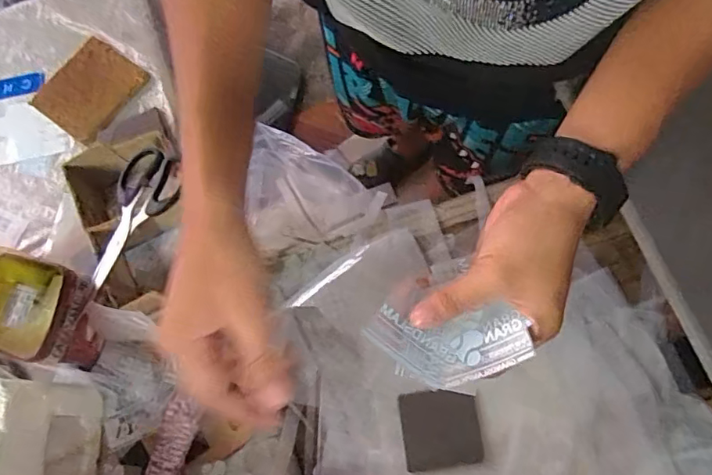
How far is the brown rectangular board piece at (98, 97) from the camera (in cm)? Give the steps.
Edges: (122, 55), (57, 125)
Actual span ≈ 11.4 cm
Span in the image = sqrt((122 - 57)^2 + (125 - 55)^2) = 96 px
Focal length ≈ 530 px
Distance = focal length * actual span / span in the image = 530 * 11.4 / 96 = 62.9 cm
